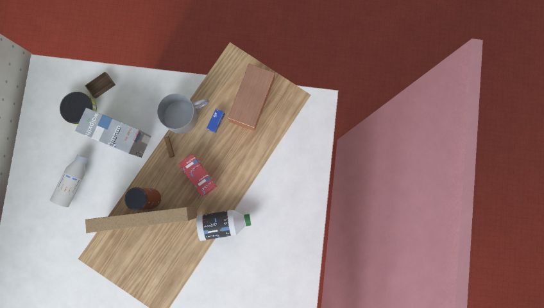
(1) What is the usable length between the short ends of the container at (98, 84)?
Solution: 6.0 centimetres.
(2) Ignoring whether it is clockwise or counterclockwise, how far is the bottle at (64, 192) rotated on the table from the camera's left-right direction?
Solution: 66°.
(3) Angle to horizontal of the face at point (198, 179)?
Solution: 0°.
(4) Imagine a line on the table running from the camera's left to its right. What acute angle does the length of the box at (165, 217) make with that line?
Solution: 7°.
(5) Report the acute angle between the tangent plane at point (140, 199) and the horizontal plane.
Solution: 0°.
